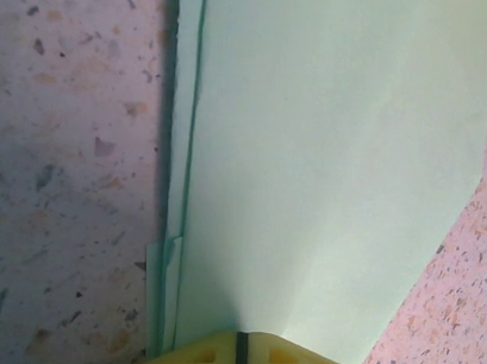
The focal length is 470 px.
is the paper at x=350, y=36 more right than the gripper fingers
Yes.
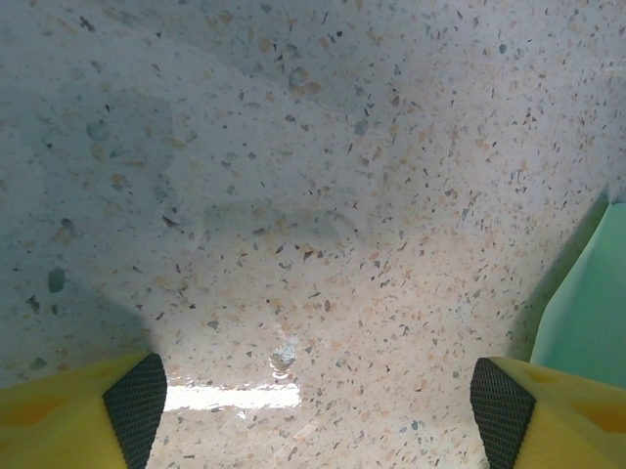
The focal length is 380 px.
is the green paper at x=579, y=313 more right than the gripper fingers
Yes.
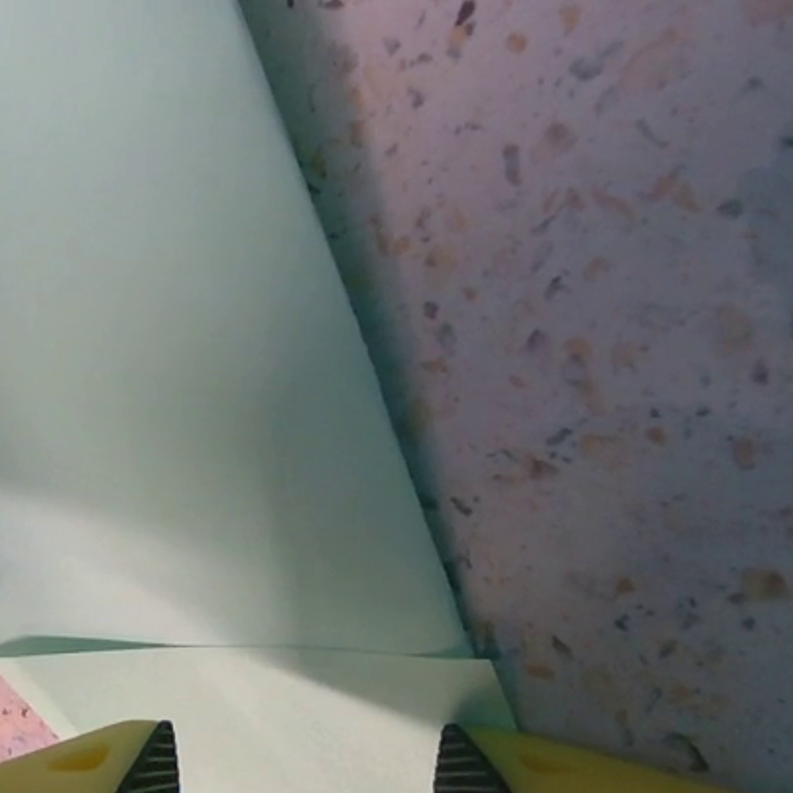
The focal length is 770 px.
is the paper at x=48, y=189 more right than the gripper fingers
No.
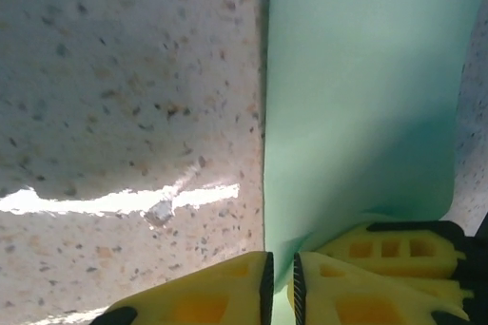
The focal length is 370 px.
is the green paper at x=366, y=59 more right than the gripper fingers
Yes.
